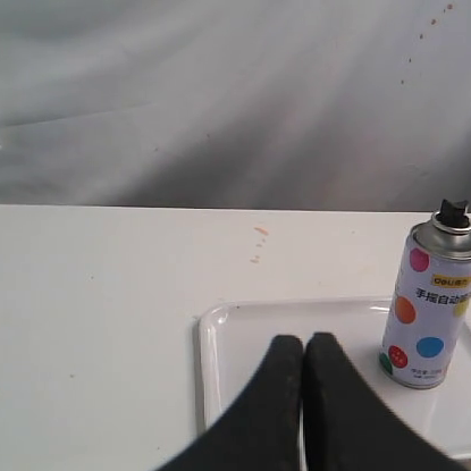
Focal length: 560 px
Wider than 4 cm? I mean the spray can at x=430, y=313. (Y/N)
Y.
